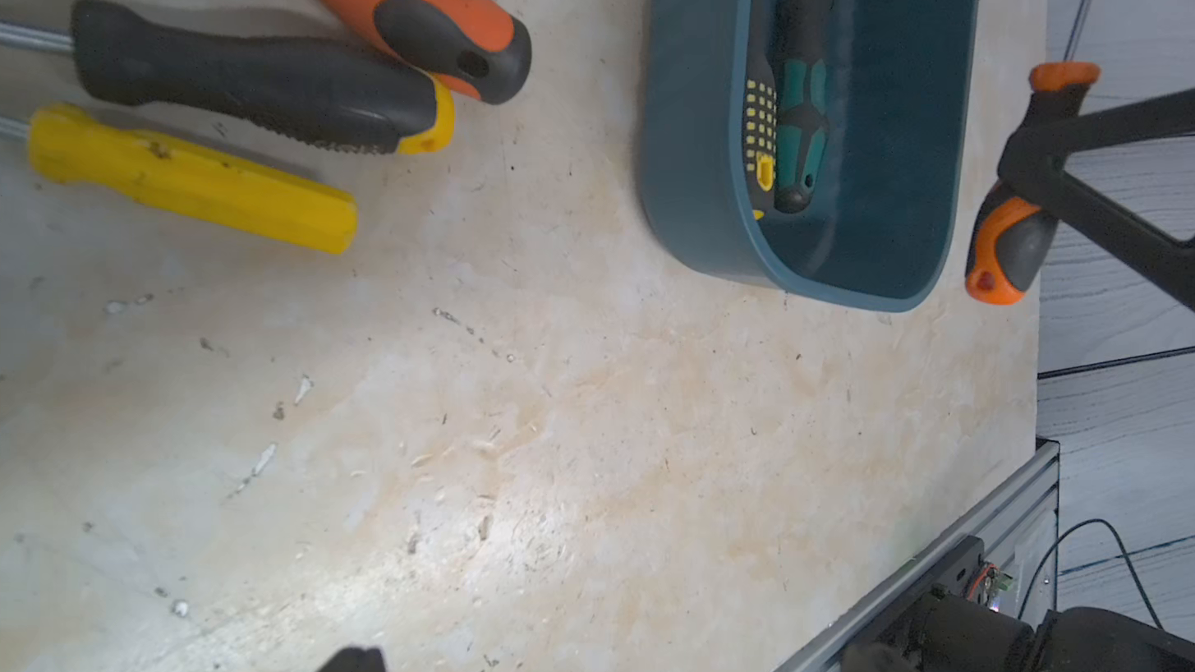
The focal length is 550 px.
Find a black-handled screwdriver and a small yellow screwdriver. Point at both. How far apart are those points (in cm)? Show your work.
Black-handled screwdriver: pixel (324, 93), depth: about 14.3 cm
Small yellow screwdriver: pixel (176, 175), depth: about 13.3 cm
Difference across the image: about 3.8 cm
Depth difference = 14.3 - 13.3 = 1.0 cm
Distance = sqrt(difference across the image^2 + depth difference^2) = sqrt(3.8^2 + 1.0^2) = 3.9 cm
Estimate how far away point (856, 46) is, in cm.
28.9
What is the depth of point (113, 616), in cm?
14.5
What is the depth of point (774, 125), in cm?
23.9
